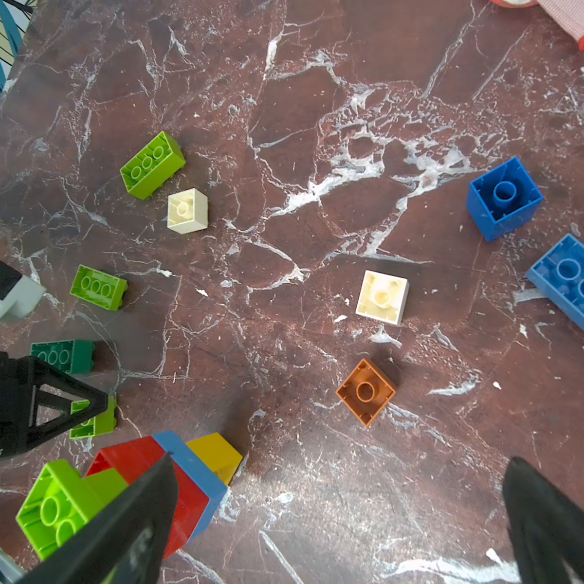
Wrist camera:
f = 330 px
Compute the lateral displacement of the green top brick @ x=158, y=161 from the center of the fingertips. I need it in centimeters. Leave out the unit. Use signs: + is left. +19.1
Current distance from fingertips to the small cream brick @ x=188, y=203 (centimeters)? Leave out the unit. 29.5
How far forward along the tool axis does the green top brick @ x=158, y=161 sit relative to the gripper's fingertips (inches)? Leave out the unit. 11.7
